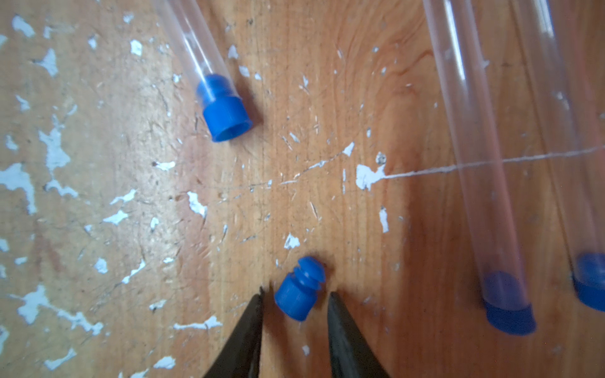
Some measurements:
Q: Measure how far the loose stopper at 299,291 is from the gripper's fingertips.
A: Around 1.4cm to the loose stopper at 299,291.
